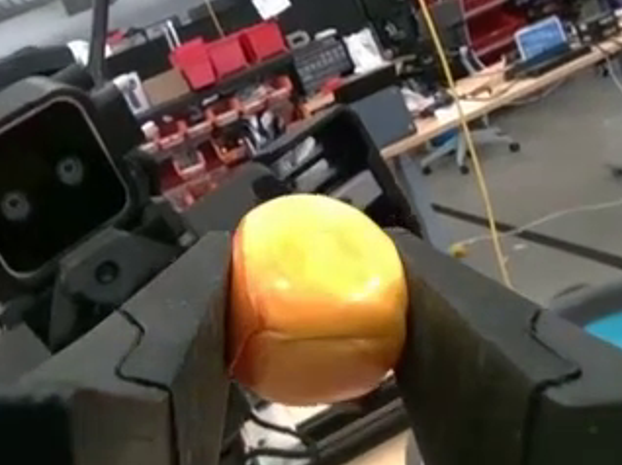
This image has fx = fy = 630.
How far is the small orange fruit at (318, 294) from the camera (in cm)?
8.9
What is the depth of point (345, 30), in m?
5.040
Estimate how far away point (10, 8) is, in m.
4.897
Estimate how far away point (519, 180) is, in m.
3.556
